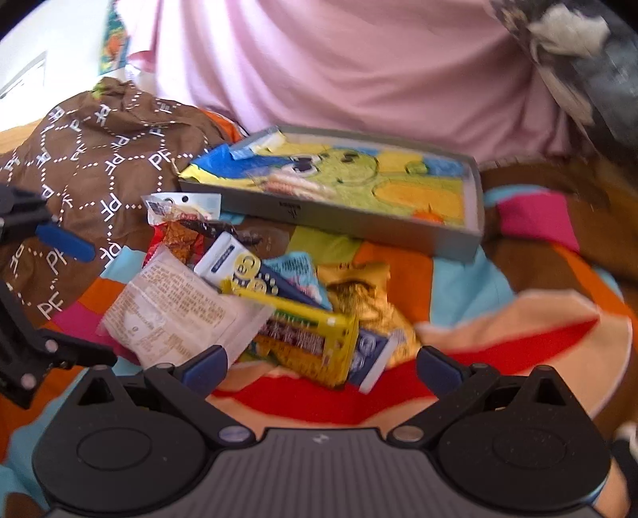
(1) Quick one: depth of point 130,363?
Solution: 18.9 cm.
(2) Please verify whether the lens is less than 50 cm from point 354,299. Answer yes or no.
Solution: Yes.
(3) Compared with point 371,354, is point 416,393 farther from the camera? Answer yes or no.
Solution: No.
(4) What distance separates point 530,182 from the camera?
Solution: 29.1 cm.
